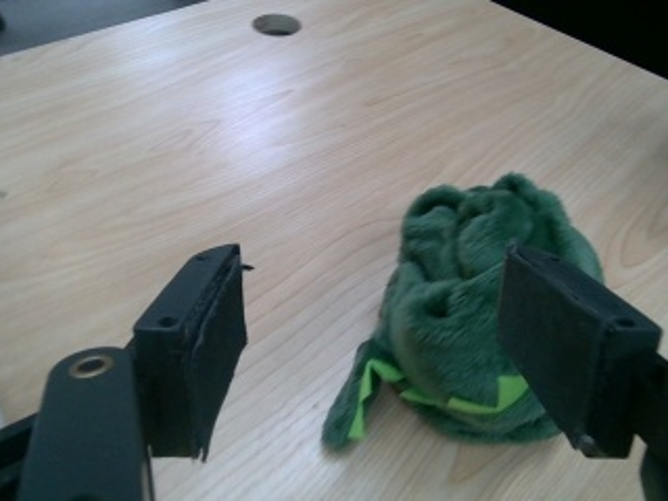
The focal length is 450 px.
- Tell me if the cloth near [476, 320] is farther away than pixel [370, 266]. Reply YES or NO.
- NO
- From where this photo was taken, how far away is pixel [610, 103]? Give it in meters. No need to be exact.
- Roughly 0.41 m
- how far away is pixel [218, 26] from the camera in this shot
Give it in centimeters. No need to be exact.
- Roughly 44 cm
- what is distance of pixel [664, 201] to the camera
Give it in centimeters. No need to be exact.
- Roughly 33 cm
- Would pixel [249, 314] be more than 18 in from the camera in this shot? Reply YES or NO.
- NO
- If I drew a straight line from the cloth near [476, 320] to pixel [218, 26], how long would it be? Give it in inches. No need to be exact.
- Roughly 16 in
